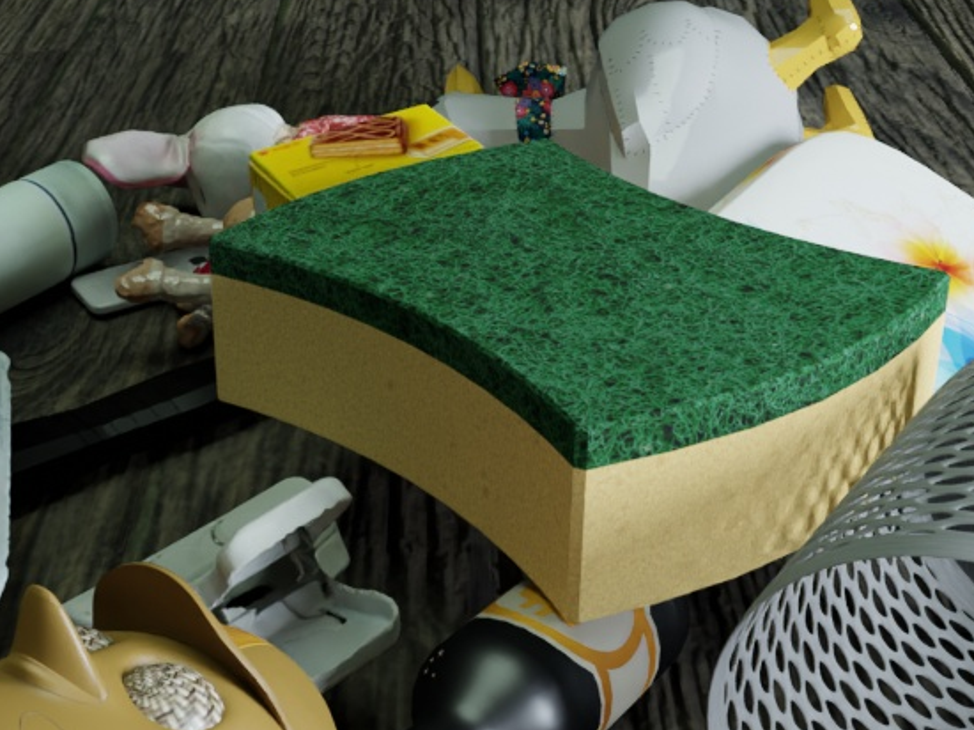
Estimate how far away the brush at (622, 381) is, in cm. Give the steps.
Edge pixels: (215, 241), (880, 456)
Actual span across the view ≈ 28.2 cm
Span in the image = sqrt((880 - 215)^2 + (456 - 241)^2) = 699 px
Focal length ≈ 1620 px
Depth = focal length * actual span / span in the image = 1620 * 28.2 / 699 = 65.4 cm
